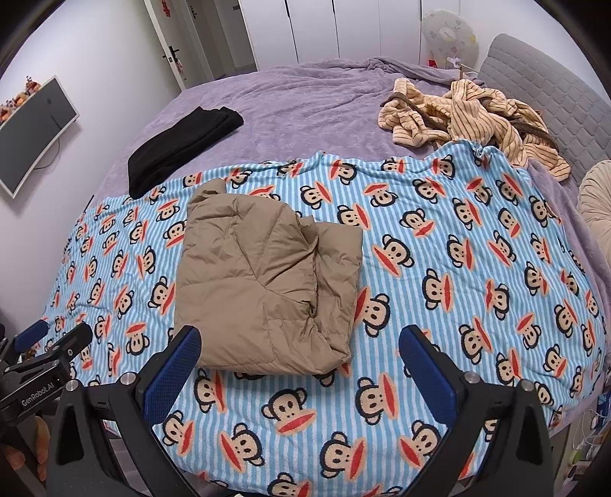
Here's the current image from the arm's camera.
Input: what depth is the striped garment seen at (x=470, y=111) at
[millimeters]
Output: 416 mm
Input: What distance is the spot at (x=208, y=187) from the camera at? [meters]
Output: 0.434 m
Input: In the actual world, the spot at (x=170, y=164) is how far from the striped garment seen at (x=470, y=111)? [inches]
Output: 37.4 in
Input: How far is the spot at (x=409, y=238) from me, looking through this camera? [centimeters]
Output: 45.2 cm
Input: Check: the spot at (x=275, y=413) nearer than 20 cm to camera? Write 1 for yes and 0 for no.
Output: 0
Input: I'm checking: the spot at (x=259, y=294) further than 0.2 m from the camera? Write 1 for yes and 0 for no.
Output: 1
